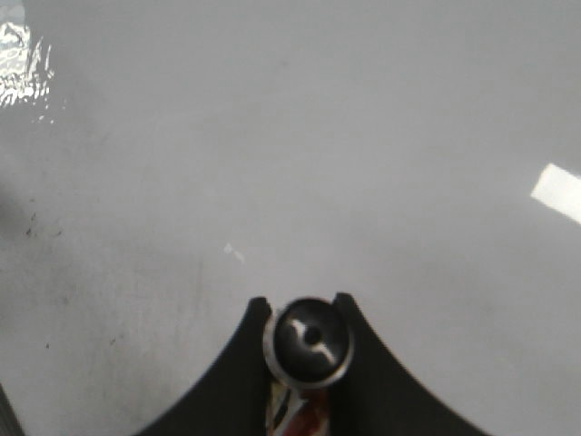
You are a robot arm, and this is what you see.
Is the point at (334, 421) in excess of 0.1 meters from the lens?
no
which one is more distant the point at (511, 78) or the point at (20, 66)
point at (20, 66)
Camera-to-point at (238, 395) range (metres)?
0.072
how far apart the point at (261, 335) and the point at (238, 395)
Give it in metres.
0.021
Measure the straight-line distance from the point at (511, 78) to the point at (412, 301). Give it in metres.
0.114
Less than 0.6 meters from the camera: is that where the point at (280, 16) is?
yes
